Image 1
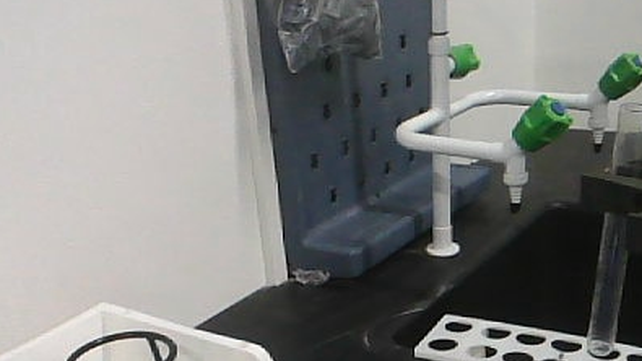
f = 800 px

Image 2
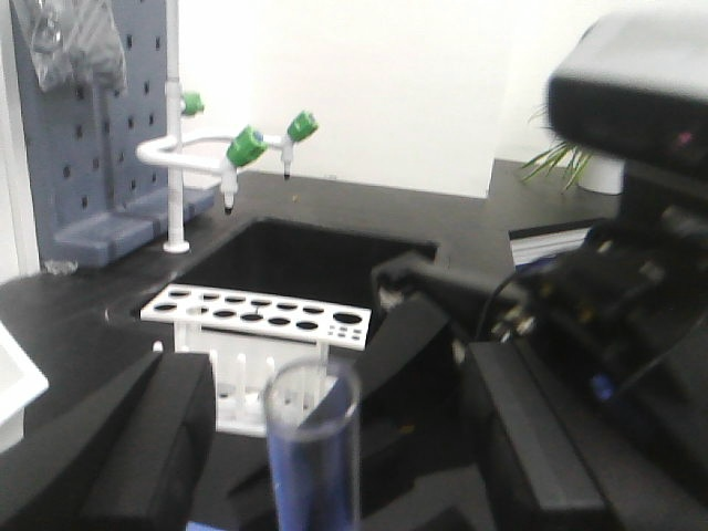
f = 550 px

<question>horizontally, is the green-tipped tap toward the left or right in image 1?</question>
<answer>Right.</answer>
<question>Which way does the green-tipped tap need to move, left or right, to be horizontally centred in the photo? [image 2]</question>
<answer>Right.</answer>
